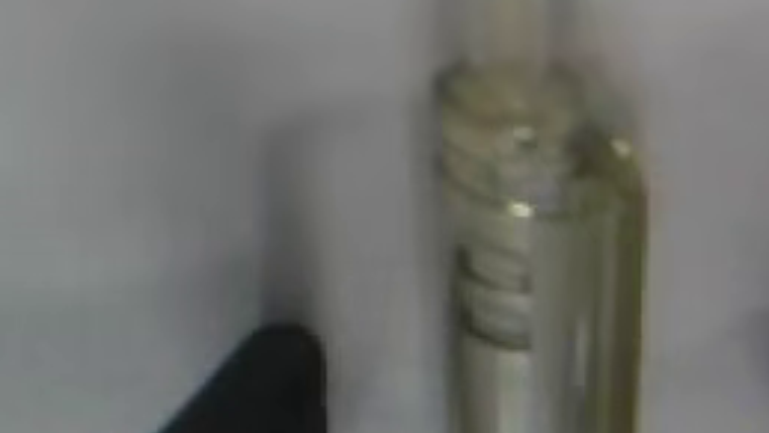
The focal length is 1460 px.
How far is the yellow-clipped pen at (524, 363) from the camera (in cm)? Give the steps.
Real size ~ 1.5 cm
Edges: (445, 367), (638, 358)
Apparent size = sqrt((638 - 445)**2 + (367 - 358)**2) = 193 px
Distance = focal length * real size / apparent size = 1460 * 1.5 / 193 = 11.3 cm
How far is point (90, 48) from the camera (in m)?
0.105
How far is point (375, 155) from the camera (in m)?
0.109
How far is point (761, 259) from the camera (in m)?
0.114
